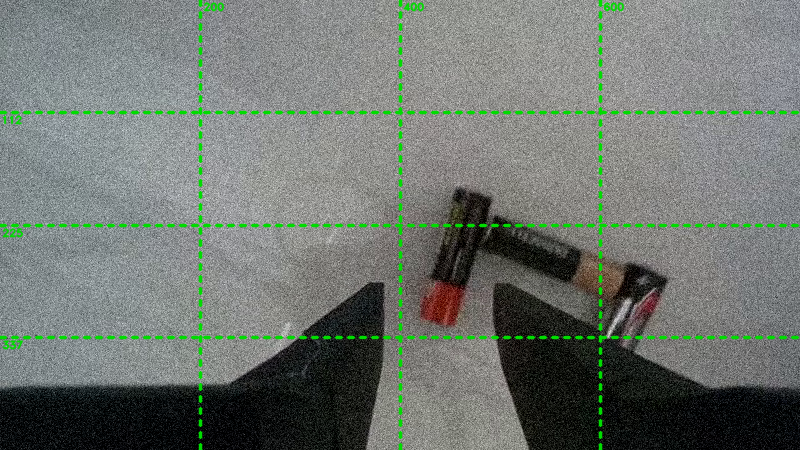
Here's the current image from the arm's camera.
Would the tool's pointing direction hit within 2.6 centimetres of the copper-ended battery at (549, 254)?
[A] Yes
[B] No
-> [B] No
